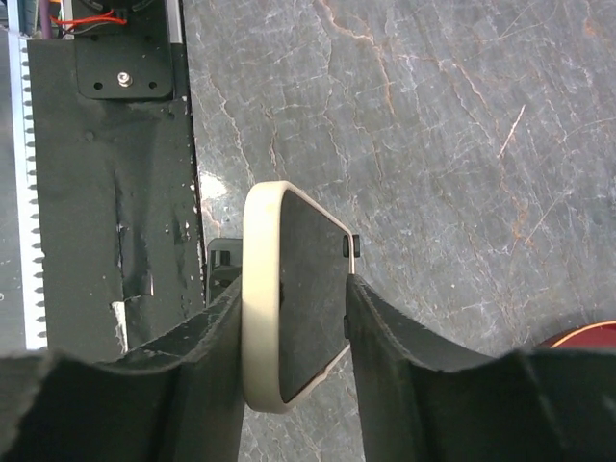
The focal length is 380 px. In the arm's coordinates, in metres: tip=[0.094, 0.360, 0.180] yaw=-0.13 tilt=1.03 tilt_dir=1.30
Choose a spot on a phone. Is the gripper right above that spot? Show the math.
Phone: pixel (298, 254)
Going straight down, the gripper lands at: (301, 284)
Error right in the image ≈ -0.004 m
Error up in the image ≈ 0.010 m
Image right, in the arm's axes = (cos(yaw), sin(yaw)) = (cos(-0.13), sin(-0.13)) = (0.992, -0.130)
Image up, in the arm's axes = (-sin(yaw), cos(yaw)) = (0.130, 0.992)
Move = error right * image right + error up * image up = -0.004 * (0.992, -0.130) + 0.010 * (0.130, 0.992) = (-0.003, 0.010) m
Target = tip + move = (0.094, 0.360) + (-0.003, 0.010) = (0.091, 0.370) m
Distance to move = sqrt((-0.003)^2 + 0.010^2) = 0.010 m
Lined up (within 0.02 m)? 0.010 < 0.02, so yes
